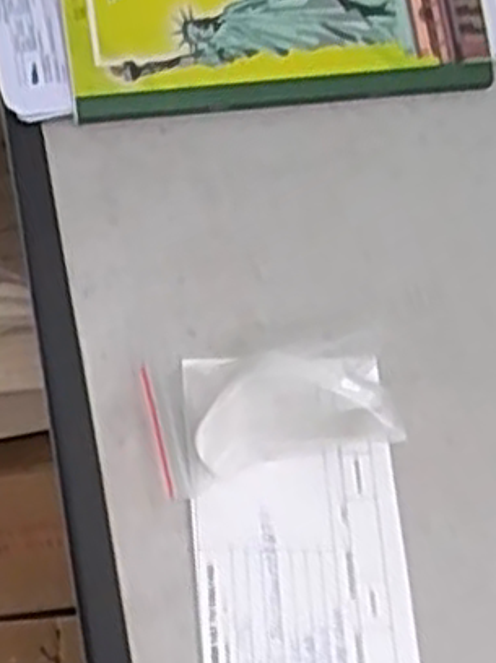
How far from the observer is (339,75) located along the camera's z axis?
0.627m

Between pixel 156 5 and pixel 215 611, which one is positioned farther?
pixel 156 5

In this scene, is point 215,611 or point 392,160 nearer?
point 215,611

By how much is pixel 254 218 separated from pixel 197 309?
0.067m

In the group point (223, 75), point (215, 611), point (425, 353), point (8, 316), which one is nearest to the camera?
point (215, 611)

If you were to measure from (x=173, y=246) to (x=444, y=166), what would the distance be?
6.53 inches

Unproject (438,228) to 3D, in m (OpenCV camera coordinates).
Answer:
(0.104, -0.056, 0.594)

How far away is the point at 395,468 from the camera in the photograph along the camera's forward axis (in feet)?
1.697

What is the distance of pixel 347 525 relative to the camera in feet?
1.649

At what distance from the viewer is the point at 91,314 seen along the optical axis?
537 mm

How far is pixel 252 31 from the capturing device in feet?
2.025

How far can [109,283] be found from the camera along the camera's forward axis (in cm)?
54.6

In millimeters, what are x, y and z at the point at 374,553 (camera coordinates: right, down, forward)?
(60, 107, 499)

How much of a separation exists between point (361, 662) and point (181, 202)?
0.867 ft

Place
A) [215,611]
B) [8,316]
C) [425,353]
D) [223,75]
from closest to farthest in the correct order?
[215,611]
[425,353]
[223,75]
[8,316]

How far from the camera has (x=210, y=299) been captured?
1.822 ft

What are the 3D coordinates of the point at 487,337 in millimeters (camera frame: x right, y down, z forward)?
(125, 4, 569)

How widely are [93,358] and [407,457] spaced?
0.543 ft

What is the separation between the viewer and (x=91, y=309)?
538 mm

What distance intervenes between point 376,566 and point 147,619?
0.113m

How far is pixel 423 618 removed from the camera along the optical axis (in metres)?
0.488

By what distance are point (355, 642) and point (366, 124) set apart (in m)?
0.302

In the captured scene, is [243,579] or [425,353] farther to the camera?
[425,353]
